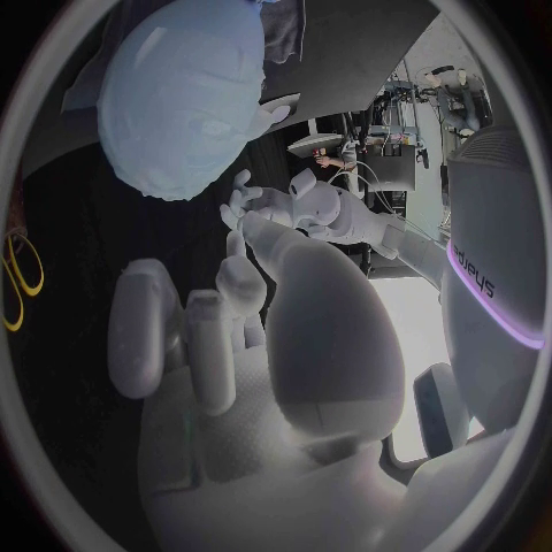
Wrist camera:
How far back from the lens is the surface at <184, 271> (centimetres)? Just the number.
68.7
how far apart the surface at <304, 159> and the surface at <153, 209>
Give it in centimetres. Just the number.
230.0
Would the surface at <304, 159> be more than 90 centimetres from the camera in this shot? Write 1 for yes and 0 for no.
1
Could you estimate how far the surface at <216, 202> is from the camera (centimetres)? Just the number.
89.8
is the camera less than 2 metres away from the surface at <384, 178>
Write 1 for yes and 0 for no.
1
